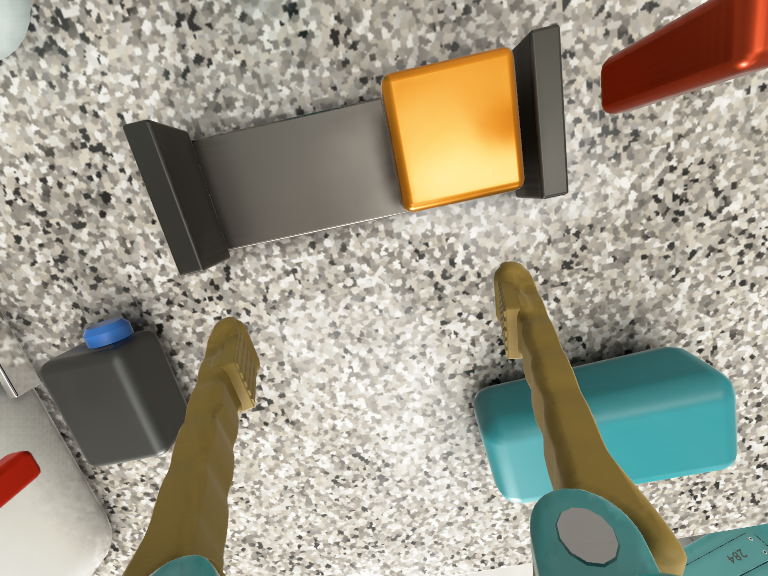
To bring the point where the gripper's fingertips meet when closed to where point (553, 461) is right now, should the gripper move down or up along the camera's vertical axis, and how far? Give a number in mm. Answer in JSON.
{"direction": "down", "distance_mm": 28}

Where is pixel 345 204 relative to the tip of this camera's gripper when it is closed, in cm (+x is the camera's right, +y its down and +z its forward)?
(-1.9, -6.9, 4.2)

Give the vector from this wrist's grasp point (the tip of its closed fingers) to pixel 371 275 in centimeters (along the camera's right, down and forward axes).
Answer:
(-0.3, -2.4, 6.8)

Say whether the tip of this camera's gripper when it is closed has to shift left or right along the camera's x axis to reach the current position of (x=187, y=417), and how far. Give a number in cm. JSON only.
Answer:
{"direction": "left", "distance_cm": 6.0}

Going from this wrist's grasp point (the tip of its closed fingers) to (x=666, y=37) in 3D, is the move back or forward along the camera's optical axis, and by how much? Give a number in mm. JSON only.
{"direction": "back", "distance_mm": 89}

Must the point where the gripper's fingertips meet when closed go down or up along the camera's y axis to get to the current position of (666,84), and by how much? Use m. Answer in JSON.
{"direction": "up", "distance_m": 0.069}

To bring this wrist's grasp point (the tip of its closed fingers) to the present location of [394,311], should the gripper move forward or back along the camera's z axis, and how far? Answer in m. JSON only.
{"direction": "forward", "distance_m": 0.076}

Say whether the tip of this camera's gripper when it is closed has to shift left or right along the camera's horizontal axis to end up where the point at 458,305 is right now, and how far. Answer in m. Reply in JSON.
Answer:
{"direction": "right", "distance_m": 0.061}

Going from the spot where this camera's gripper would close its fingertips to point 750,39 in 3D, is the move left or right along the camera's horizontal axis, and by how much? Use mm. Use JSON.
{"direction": "right", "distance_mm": 82}

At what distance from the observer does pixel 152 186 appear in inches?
6.98

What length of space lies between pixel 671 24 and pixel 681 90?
0.053 feet

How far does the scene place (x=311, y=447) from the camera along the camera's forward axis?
0.934 ft

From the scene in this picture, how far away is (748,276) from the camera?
0.249 meters

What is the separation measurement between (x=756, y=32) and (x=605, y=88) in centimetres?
4.5

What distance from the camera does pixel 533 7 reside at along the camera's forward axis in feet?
0.657

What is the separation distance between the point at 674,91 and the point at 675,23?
0.051 ft

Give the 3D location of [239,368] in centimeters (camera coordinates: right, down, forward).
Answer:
(-6.1, 3.4, 14.2)

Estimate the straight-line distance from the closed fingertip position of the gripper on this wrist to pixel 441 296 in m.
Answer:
0.088

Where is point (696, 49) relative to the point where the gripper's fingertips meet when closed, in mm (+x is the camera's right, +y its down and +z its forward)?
(80, -71, -96)

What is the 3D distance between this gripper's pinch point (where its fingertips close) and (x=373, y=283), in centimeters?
7.2
